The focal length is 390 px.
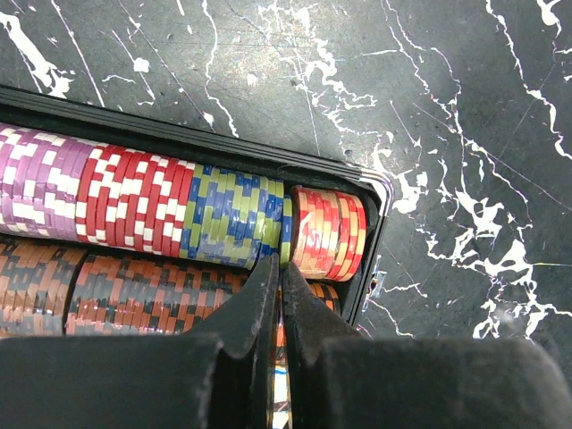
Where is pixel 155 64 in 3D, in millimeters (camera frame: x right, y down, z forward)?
(-57, -66, 170)

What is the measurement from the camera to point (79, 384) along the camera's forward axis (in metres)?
0.031

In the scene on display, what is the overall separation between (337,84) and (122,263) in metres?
0.127

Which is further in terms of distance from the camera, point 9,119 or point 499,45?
point 499,45

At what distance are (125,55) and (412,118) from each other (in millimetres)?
140

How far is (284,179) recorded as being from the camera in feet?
0.531

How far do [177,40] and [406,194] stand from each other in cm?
13.6

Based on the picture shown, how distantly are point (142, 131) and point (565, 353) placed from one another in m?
0.298

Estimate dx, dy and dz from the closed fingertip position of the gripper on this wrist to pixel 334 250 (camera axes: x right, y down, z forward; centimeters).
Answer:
(2.2, -0.5, 0.7)

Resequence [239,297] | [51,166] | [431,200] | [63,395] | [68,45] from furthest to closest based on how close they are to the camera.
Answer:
[431,200] > [68,45] > [51,166] > [239,297] > [63,395]

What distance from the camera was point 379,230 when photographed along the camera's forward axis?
172mm

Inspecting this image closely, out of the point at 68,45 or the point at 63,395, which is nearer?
the point at 63,395

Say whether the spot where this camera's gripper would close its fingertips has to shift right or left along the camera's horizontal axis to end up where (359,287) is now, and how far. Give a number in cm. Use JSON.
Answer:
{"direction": "right", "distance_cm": 3.6}

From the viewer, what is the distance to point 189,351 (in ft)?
0.111

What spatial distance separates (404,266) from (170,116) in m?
0.148

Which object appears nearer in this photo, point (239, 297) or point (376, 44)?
point (239, 297)

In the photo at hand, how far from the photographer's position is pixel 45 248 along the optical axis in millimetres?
151

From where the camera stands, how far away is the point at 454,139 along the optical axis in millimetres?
206

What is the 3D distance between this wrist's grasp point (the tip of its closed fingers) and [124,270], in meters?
0.062

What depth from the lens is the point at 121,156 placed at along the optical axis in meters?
0.142

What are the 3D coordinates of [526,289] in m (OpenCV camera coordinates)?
(0.151, 0.047, 0.240)

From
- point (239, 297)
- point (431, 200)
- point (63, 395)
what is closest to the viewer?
point (63, 395)

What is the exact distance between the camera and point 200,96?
0.177 metres

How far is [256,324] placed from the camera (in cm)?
8.2

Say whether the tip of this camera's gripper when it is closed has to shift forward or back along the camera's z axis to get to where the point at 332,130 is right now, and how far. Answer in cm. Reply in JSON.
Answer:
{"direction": "forward", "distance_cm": 4.3}

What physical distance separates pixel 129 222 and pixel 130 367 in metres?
0.116

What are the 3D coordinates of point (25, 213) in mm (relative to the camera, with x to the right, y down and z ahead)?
(-90, 0, 132)
